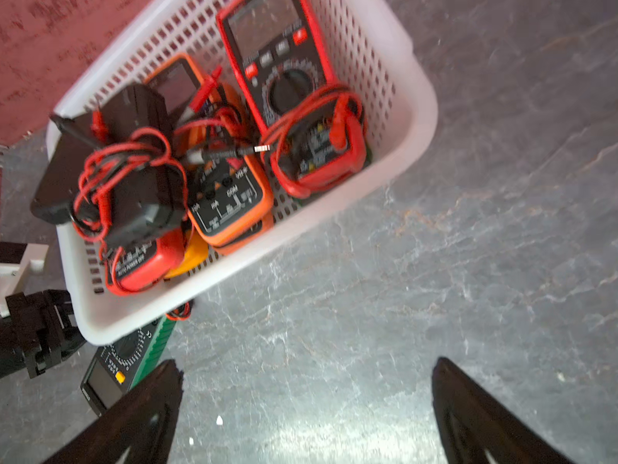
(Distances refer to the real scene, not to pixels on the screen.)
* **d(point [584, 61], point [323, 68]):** 8.7 inches
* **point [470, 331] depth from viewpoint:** 9.0 inches
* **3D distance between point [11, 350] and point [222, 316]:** 8.2 inches
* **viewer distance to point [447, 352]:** 9.2 inches
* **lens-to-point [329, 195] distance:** 6.7 inches
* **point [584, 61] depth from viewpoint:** 8.7 inches
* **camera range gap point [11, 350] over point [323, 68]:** 2.4 inches
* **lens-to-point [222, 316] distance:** 12.3 inches
